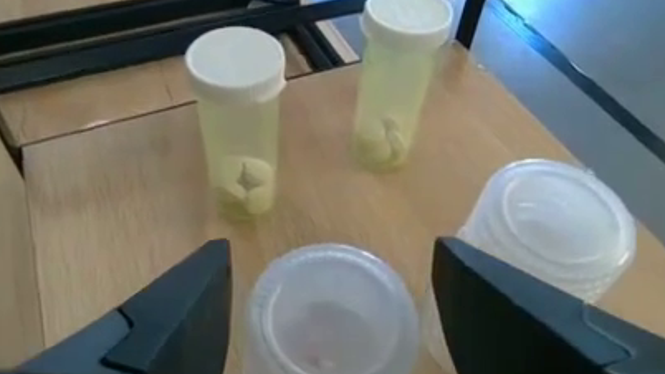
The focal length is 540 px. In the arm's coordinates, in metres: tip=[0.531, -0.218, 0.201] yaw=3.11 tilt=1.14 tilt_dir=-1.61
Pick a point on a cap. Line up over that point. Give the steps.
Cap: pixel (234, 58)
Going straight down, the gripper lands at: (343, 258)
Gap right in the image ≈ -0.027 m
Gap up in the image ≈ 0.059 m
Image right, in the arm's axes = (cos(yaw), sin(yaw)) = (cos(3.11), sin(3.11)) = (-1.000, 0.032)
Image up, in the arm's axes = (-sin(yaw), cos(yaw)) = (-0.032, -1.000)
Move = gap right * image right + gap up * image up = -0.027 * (-1.000, 0.032) + 0.059 * (-0.032, -1.000) = (0.025, -0.060) m
Target = tip + move = (0.531, -0.218) + (0.025, -0.060) = (0.556, -0.278) m
Distance to move = sqrt(0.025^2 + (-0.060)^2) = 0.065 m
Lined up already (within 0.02 m)? 0.065 >= 0.02, so no
